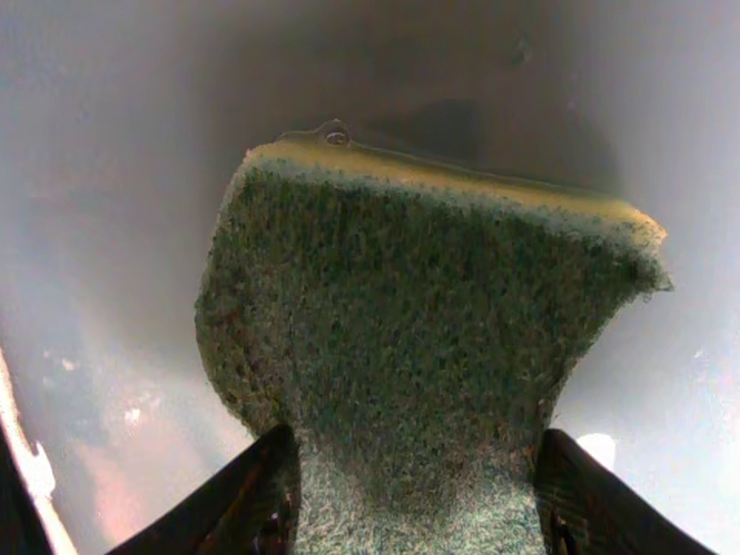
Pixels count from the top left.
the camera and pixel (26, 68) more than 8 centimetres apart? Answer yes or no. yes
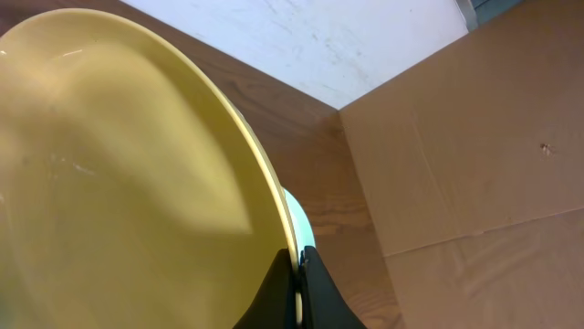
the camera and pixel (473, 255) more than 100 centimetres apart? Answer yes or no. no
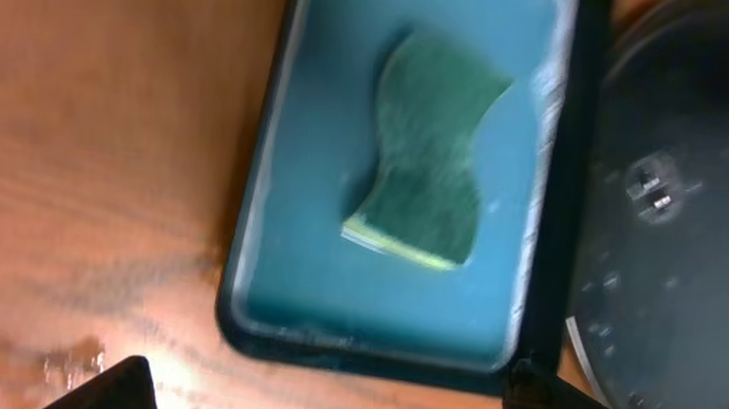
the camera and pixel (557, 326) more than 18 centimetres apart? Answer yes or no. yes
